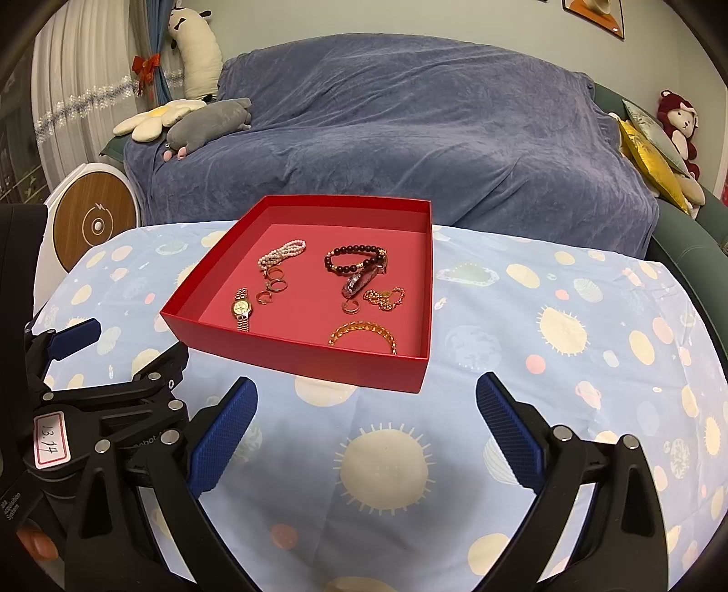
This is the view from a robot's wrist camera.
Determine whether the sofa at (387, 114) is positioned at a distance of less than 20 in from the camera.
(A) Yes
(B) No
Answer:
B
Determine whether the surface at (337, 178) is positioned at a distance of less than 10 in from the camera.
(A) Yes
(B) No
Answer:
B
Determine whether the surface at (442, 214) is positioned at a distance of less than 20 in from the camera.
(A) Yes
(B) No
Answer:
B
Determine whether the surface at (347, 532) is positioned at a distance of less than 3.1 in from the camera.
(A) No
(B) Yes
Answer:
A
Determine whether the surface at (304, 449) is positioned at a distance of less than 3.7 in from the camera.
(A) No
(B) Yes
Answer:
A
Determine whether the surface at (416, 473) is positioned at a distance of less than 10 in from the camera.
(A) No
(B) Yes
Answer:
B
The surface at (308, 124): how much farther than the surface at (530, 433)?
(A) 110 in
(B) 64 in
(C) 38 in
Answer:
C
